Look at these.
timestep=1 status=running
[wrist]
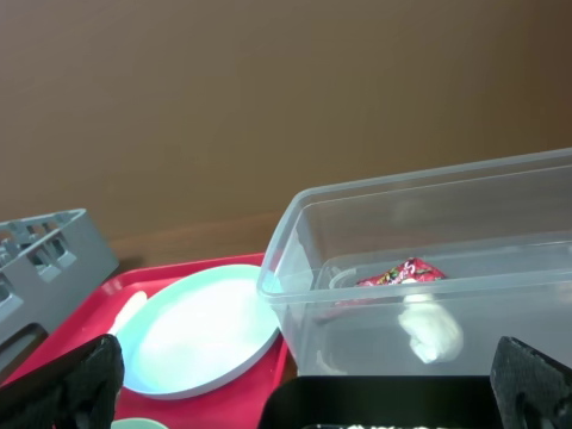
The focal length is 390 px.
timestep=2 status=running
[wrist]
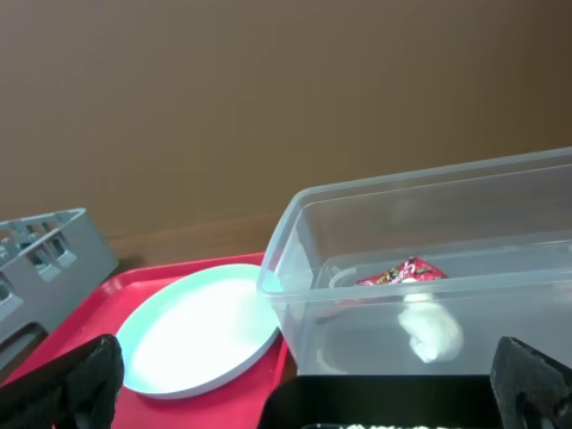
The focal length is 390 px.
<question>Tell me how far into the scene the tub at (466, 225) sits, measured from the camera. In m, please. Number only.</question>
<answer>0.390</answer>
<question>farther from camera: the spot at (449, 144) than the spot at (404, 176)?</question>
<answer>Yes.</answer>
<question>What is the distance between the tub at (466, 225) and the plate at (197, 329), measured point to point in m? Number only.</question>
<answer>0.300</answer>
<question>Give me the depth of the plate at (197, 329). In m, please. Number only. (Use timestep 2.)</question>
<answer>0.409</answer>
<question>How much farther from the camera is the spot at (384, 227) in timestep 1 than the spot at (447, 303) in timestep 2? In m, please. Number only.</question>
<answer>0.180</answer>
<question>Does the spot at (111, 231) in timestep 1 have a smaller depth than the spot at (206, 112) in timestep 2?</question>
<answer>No.</answer>
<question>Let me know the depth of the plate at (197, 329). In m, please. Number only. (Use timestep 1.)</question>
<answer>0.410</answer>
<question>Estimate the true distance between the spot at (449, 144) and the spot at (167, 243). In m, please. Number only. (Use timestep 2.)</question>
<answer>0.468</answer>
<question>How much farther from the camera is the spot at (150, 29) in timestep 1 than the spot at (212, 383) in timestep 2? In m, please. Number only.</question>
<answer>0.235</answer>
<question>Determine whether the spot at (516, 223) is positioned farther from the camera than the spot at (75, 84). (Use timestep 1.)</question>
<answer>No.</answer>
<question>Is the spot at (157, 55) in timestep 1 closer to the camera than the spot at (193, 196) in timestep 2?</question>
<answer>Yes.</answer>
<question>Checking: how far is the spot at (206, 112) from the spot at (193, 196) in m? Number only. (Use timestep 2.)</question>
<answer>0.147</answer>
